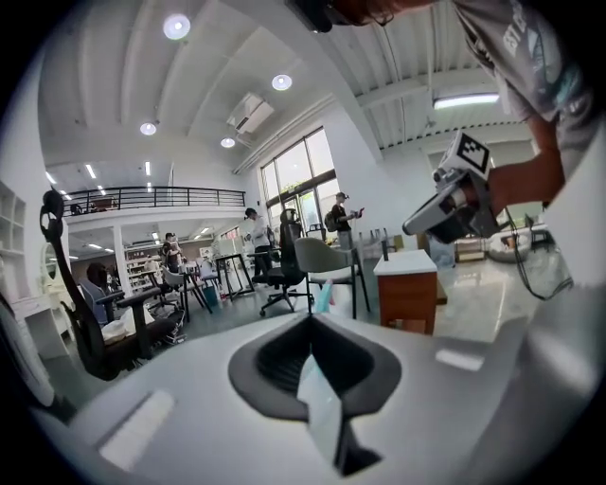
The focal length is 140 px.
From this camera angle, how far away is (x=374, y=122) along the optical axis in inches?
75.49

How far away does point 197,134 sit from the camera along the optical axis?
13.174ft

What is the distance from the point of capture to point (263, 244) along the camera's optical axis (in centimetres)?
253.7

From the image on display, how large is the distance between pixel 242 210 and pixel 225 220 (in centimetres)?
86.1

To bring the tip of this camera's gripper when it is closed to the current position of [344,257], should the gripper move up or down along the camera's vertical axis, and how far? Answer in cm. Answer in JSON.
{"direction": "down", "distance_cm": 4.7}

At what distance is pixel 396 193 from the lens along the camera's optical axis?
2950 millimetres

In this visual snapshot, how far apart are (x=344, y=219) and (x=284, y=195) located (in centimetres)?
322.5

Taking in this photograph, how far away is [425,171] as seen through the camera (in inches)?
97.40

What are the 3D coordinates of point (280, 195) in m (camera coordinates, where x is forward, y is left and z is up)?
(5.211, 0.941, 1.783)

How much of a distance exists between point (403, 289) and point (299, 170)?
4.863 metres

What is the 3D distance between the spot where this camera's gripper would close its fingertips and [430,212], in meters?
0.208

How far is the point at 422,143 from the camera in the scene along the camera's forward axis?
2323 mm

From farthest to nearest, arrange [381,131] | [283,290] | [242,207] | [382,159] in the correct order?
[242,207] → [382,159] → [381,131] → [283,290]

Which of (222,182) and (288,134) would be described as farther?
(222,182)

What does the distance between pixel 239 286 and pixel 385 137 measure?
14.600 feet

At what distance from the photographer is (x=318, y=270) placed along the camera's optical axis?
988 millimetres

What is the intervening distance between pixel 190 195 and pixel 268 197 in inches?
120.49

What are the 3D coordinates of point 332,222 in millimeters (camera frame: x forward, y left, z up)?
(2727, -527, 400)

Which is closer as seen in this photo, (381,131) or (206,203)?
(381,131)

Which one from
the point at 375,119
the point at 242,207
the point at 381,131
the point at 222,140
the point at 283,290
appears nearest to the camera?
the point at 283,290

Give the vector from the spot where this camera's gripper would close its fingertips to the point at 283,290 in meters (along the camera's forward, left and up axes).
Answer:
(1.536, 0.271, -0.516)

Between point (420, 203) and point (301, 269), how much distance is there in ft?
10.740

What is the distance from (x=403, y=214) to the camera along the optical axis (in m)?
2.937

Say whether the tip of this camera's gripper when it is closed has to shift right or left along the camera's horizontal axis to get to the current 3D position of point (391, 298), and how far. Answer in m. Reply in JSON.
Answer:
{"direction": "right", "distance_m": 0.579}

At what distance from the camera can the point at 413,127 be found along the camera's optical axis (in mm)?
1957

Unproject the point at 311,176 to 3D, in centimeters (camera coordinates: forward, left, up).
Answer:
(445.1, -17.7, 217.5)

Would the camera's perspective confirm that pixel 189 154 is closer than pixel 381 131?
No
